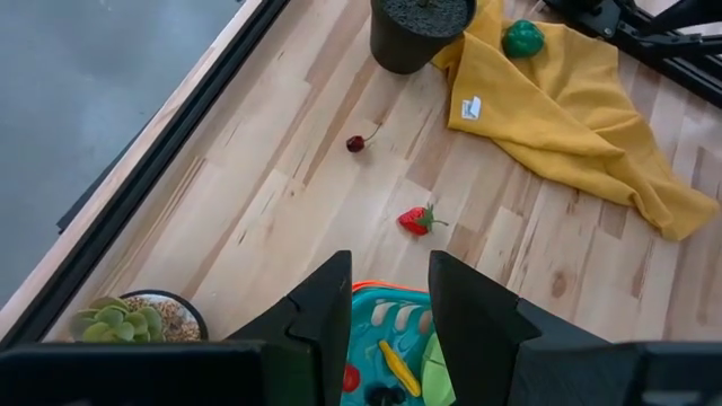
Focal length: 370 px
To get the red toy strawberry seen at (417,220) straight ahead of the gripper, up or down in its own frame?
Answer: down
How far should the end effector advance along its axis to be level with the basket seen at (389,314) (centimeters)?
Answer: approx. 24.0 centimeters
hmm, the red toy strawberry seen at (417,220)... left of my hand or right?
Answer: right
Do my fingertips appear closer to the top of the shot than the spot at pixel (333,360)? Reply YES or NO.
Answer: YES
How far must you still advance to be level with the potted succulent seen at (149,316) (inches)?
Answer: approx. 5.8 inches
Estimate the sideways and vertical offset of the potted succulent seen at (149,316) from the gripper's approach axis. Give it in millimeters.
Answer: left 183 millimeters, down 128 millimeters
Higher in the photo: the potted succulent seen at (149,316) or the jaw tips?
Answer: the jaw tips
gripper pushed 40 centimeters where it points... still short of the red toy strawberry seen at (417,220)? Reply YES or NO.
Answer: NO
